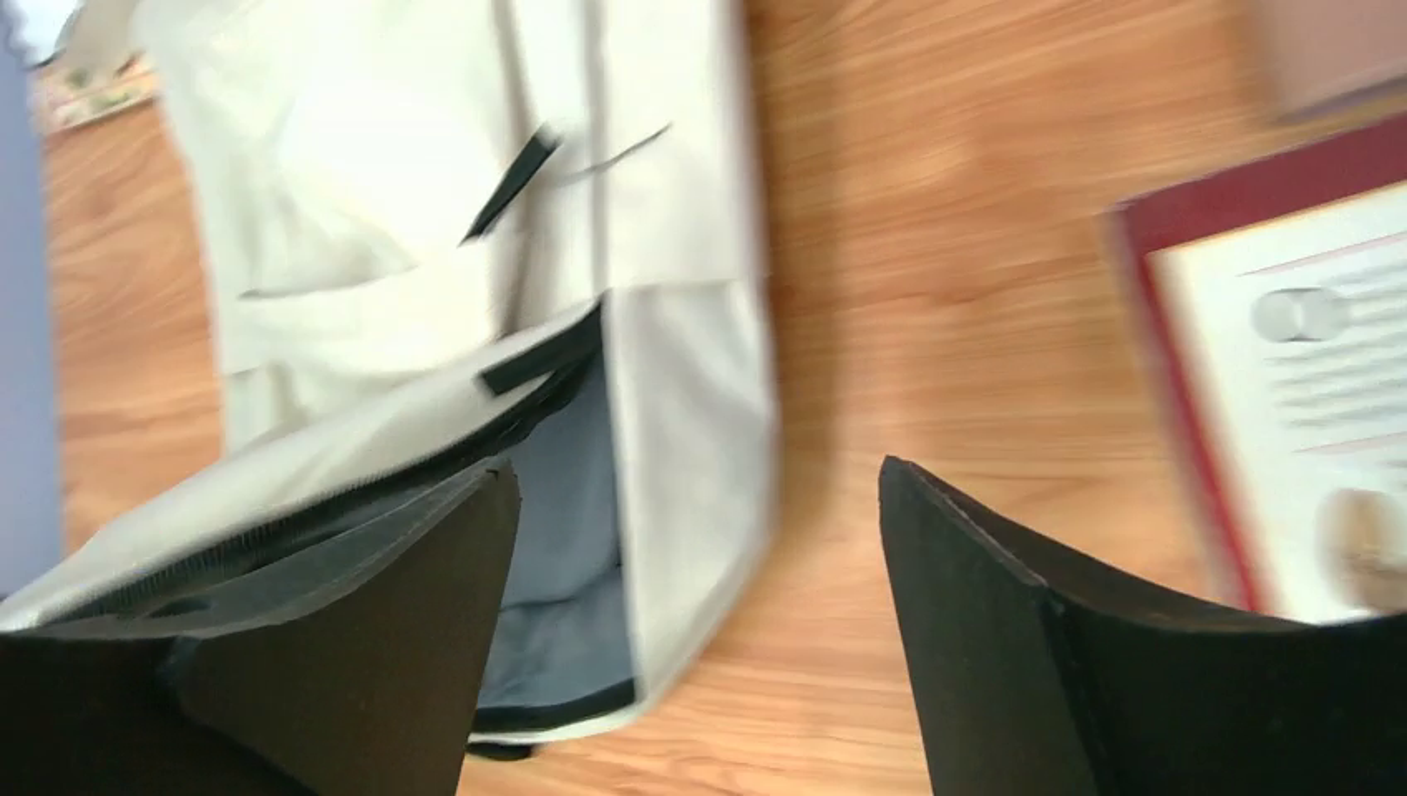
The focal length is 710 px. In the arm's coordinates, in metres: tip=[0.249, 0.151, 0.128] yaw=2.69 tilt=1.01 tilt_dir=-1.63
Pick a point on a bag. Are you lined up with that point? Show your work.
Bag: pixel (498, 199)
Where the gripper would land, going straight down: (858, 449)
Error right in the image ≈ -0.123 m
Error up in the image ≈ 0.095 m
Image right, in the arm's axes = (cos(yaw), sin(yaw)) = (cos(2.69), sin(2.69)) = (-0.900, 0.436)
Image up, in the arm's axes = (-sin(yaw), cos(yaw)) = (-0.436, -0.900)
Move = error right × image right + error up × image up = -0.123 × (-0.900, 0.436) + 0.095 × (-0.436, -0.900) = (0.069, -0.139) m
Target = tip + move = (0.249, 0.151) + (0.069, -0.139) = (0.318, 0.012) m
Distance to move = √(0.069² + (-0.139)²) = 0.155 m
Lined up (within 0.02 m)? 0.155 ≥ 0.02, so no
